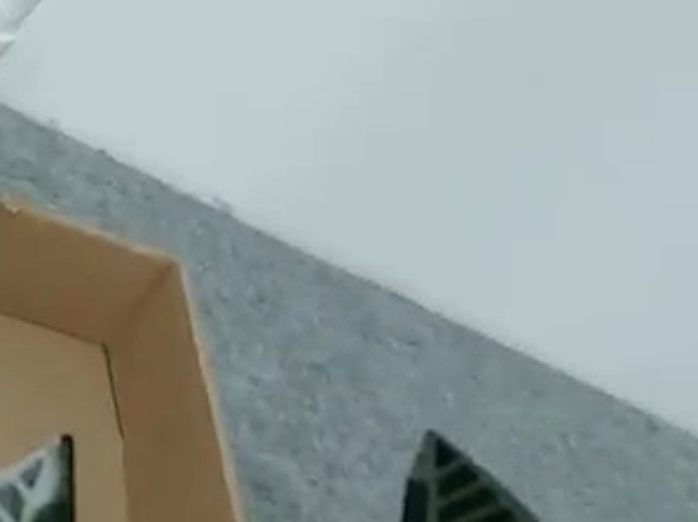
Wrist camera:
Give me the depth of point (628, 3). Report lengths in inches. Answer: 24.3 in.
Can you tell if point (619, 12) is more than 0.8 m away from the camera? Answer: No.
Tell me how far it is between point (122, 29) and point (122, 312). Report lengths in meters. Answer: 0.179 m.
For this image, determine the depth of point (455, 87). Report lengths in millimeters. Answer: 629 mm.
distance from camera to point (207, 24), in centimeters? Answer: 57.6 cm.
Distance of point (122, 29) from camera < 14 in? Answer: No.
